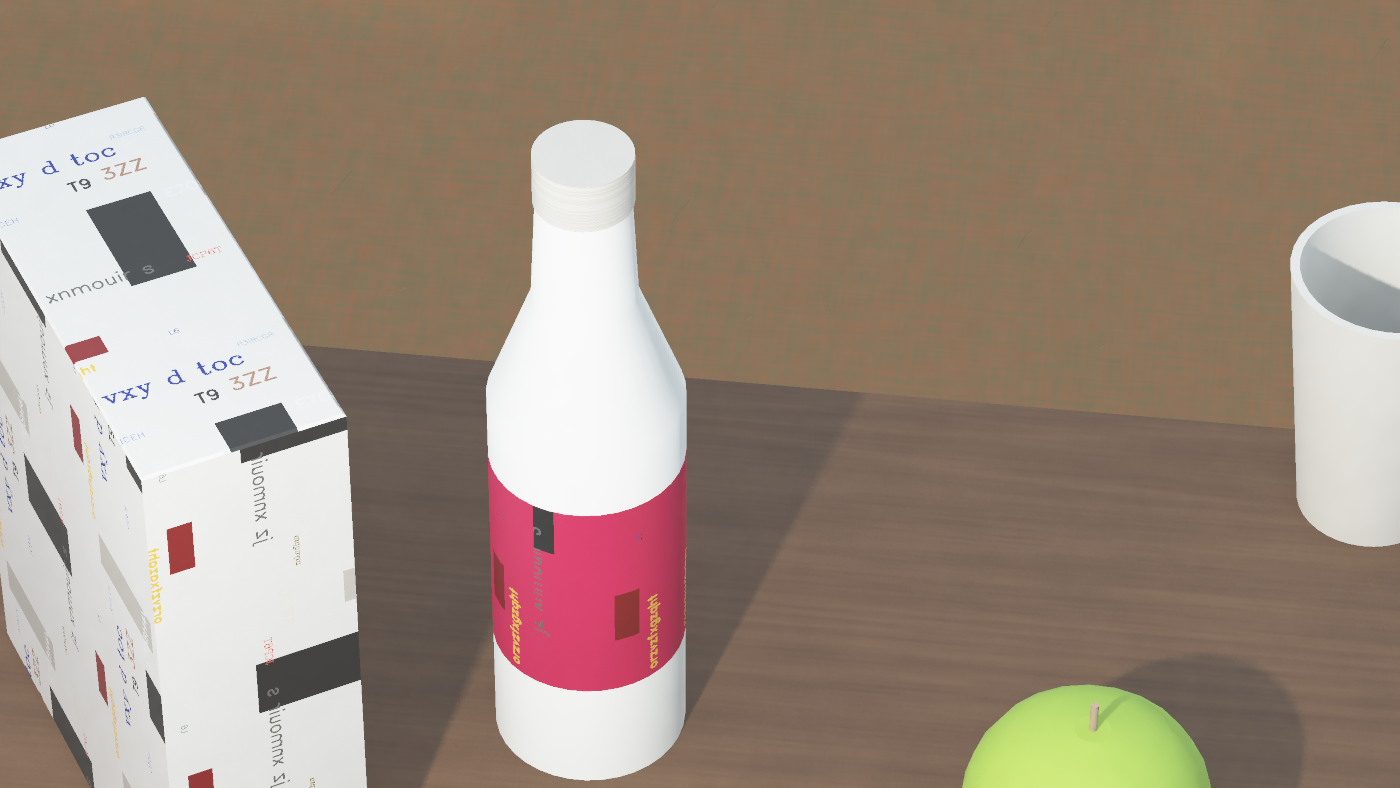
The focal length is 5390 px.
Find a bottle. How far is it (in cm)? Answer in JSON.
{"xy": [587, 482], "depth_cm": 159.7}
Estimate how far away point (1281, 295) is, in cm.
304.9
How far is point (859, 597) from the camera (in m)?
1.744
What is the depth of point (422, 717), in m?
1.704
